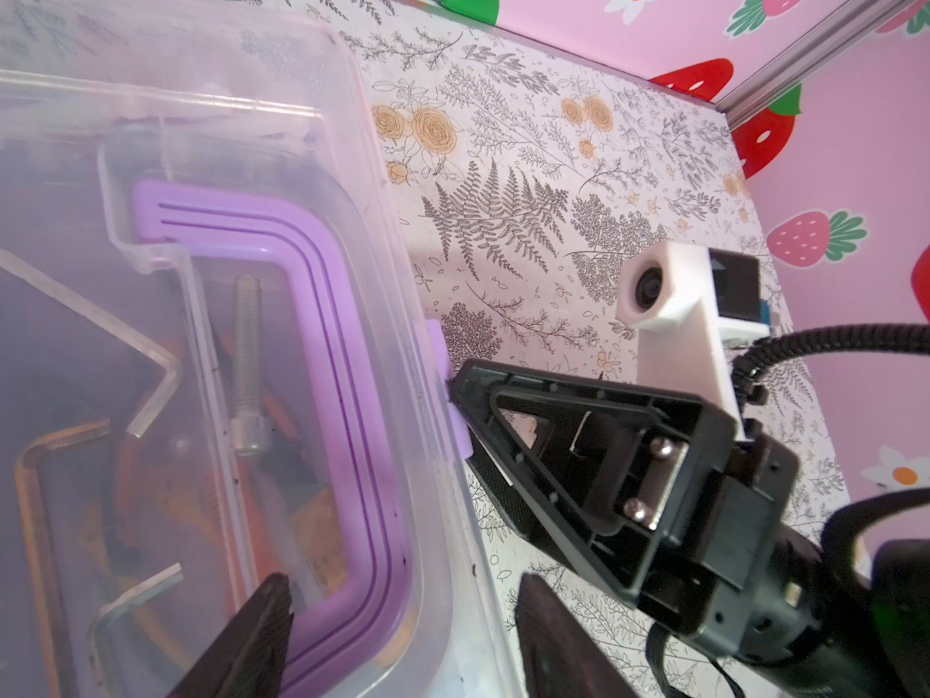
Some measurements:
The left/right displacement of the bolt seen at (659, 447) relative to the tool tip is 3.3in right.
